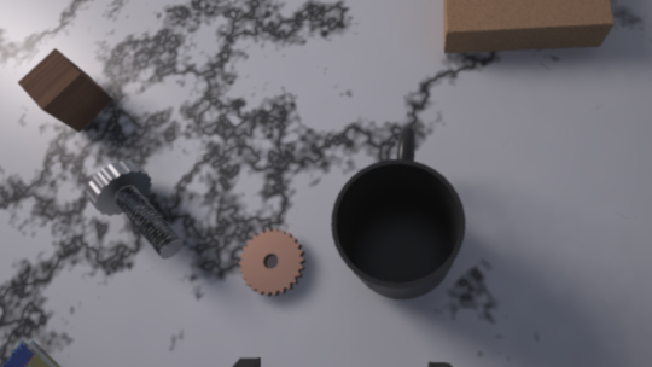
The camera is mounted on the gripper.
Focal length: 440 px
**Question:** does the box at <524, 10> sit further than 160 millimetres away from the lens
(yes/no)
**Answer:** Yes

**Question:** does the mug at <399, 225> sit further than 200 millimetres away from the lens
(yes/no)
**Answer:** Yes

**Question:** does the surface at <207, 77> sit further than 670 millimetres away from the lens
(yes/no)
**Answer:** No

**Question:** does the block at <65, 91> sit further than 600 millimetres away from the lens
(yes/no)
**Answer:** No

